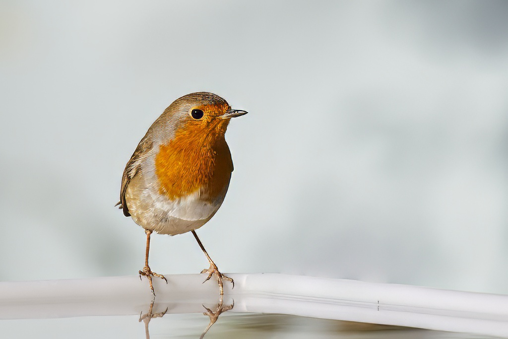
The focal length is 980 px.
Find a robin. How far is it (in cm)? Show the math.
Location: (181, 172)
Opposite edges: (152, 292), (202, 92)
Size in pixels = √((202 − 152)² + (292 − 92)²) = 206 px
Physical size ≈ 12.0 cm
Depth = focal length × physical size / size in pixels = 980 × 12.0 / 206 = 57.1 cm
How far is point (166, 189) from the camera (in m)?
0.57
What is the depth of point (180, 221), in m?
0.57
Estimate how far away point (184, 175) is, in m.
0.56
